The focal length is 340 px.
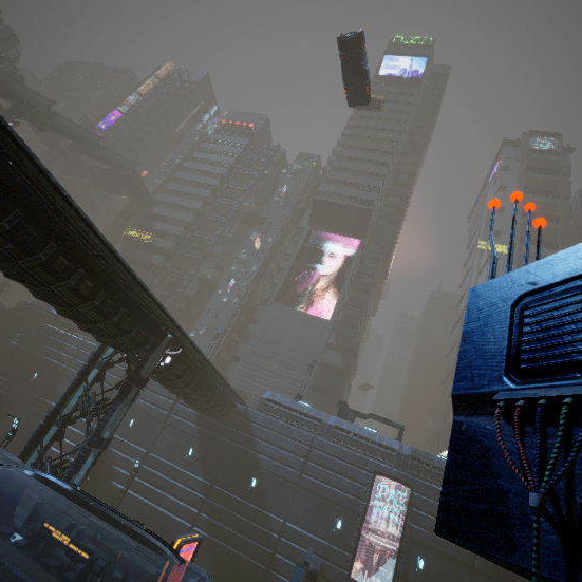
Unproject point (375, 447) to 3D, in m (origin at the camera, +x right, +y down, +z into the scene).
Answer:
(6.45, 11.95, 25.76)

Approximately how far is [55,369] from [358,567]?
3047 cm

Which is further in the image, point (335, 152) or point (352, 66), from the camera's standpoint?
point (335, 152)

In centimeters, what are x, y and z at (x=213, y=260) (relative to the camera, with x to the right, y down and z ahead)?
(-1228, -488, 5371)

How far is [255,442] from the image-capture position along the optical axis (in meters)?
26.5

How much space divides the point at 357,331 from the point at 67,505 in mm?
38744

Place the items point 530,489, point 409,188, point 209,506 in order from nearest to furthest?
1. point 530,489
2. point 209,506
3. point 409,188

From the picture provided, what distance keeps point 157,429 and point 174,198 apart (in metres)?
41.9

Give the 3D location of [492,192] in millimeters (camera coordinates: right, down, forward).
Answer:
(41508, -20251, 69745)

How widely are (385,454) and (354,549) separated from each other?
6440mm

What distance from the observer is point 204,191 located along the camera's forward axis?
5839 centimetres

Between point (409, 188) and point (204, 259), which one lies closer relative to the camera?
point (204, 259)

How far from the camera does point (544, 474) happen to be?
1125 millimetres

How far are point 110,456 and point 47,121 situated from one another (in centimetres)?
3813

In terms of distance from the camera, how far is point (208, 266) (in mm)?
53135

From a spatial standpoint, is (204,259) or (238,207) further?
(238,207)

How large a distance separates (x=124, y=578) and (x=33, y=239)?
10404mm

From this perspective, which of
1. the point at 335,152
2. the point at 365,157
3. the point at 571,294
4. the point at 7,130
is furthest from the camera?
the point at 335,152

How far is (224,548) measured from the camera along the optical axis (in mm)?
23012

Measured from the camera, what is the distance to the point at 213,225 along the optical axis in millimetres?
58130

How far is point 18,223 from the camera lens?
9.34m

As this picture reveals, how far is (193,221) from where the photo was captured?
55884 mm

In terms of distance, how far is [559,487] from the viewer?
1069 millimetres
